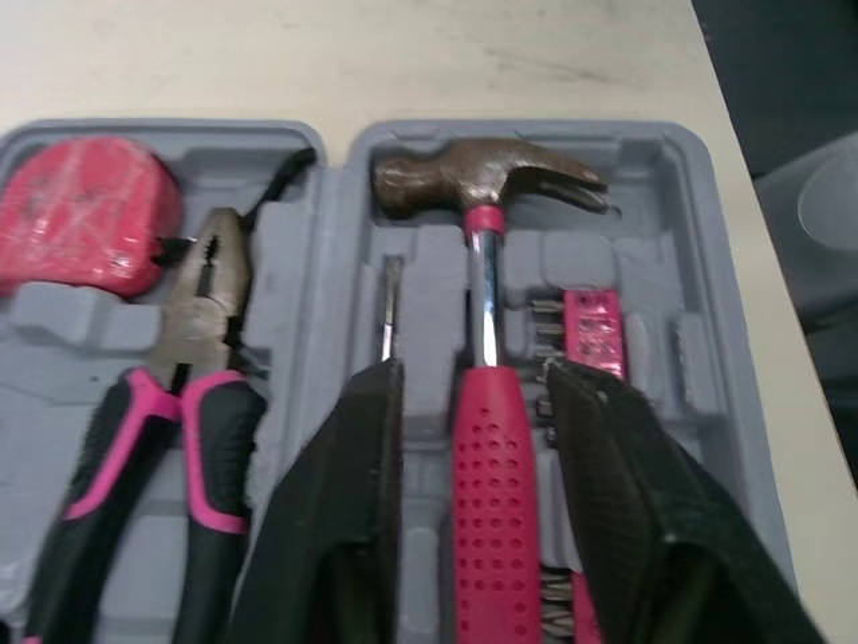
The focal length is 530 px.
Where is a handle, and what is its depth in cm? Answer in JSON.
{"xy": [496, 537], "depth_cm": 13.2}
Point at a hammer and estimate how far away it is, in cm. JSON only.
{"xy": [475, 173], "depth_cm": 17.2}
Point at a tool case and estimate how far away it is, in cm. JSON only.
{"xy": [323, 240], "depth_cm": 16.4}
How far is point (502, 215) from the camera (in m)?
0.17
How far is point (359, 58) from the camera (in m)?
0.22
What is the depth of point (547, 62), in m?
0.22
